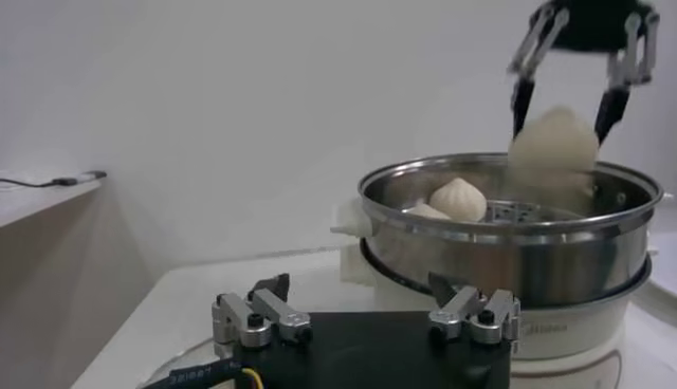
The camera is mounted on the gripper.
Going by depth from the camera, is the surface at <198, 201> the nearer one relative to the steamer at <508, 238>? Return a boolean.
false
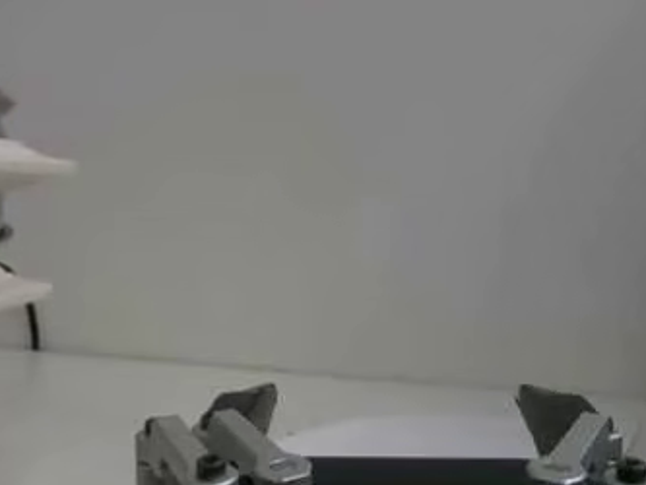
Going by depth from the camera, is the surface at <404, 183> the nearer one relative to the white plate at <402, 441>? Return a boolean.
false
